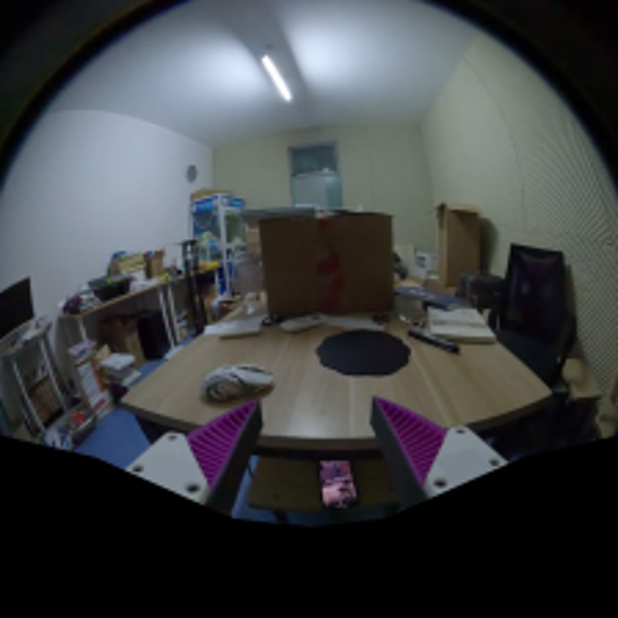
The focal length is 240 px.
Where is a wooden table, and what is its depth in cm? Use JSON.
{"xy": [304, 415], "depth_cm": 32.0}
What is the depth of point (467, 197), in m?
2.100
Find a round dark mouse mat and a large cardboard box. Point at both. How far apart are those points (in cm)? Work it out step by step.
Round dark mouse mat: at (362, 351), depth ≈ 49.7 cm
Large cardboard box: at (326, 263), depth ≈ 72.6 cm
Gap in the image plane ≈ 23.6 cm
Depth gap = 72.6 - 49.7 = 22.9 cm
Straight-line distance = sqrt(gap in the image plane^2 + depth gap^2) = sqrt(23.6^2 + 22.9^2) = 32.9 cm
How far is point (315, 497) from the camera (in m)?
0.414
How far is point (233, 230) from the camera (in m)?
3.748
